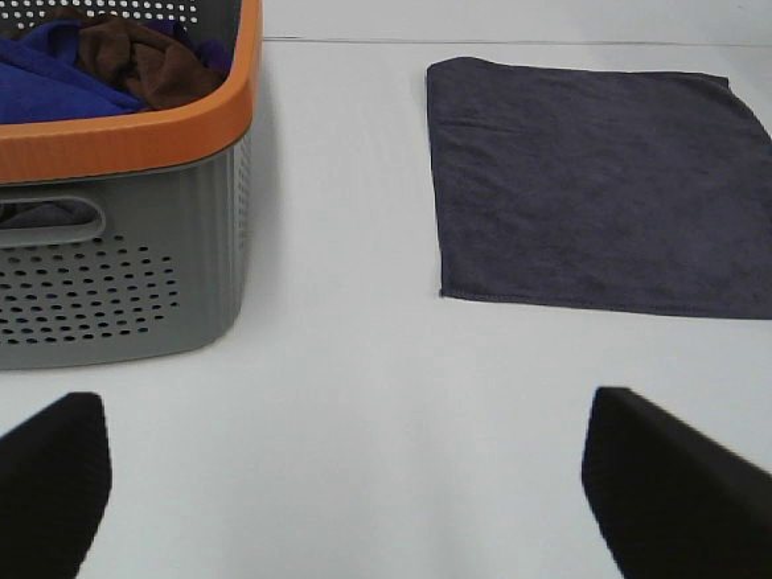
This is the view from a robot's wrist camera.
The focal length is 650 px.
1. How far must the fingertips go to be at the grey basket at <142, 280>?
261 mm.
